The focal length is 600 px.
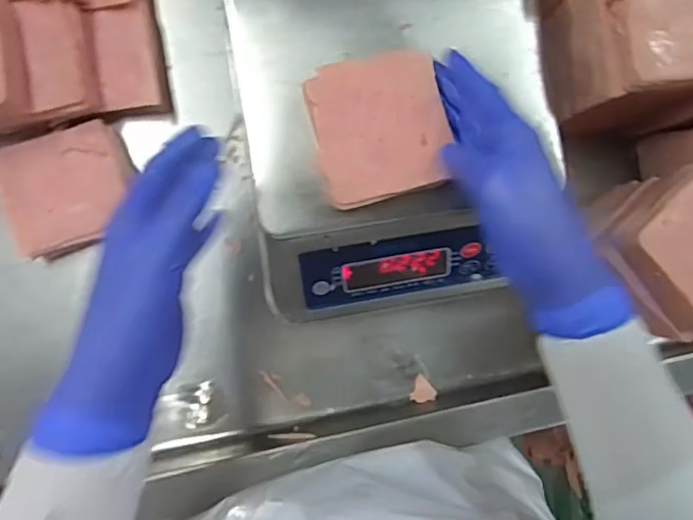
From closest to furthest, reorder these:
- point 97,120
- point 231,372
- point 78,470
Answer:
point 78,470, point 97,120, point 231,372

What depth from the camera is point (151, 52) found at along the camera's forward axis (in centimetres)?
51.2

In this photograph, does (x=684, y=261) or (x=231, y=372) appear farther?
(x=231, y=372)

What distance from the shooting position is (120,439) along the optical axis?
0.34m

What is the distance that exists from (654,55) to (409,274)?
0.24 metres

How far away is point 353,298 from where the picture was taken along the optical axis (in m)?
0.50

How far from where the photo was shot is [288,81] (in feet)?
1.40

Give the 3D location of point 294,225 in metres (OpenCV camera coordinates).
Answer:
(-0.034, -0.025, 0.421)

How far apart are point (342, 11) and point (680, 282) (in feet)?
0.97

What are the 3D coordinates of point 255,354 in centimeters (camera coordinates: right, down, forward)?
(-7.9, 8.3, 56.0)

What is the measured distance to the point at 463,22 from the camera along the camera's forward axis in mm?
425

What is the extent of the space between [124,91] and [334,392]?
314 mm

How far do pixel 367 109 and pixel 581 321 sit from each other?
0.616 feet

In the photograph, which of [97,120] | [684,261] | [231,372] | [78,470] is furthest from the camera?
[231,372]

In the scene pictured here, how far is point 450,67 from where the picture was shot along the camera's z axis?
0.40 metres

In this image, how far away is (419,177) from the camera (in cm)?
39.1

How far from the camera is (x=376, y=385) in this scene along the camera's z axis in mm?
546

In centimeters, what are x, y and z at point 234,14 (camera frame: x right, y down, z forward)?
(-7.7, -17.1, 41.8)

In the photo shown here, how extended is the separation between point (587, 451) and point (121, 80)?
1.464 feet

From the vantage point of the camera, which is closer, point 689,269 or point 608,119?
point 689,269

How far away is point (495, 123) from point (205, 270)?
293 millimetres

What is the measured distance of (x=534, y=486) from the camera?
0.52m
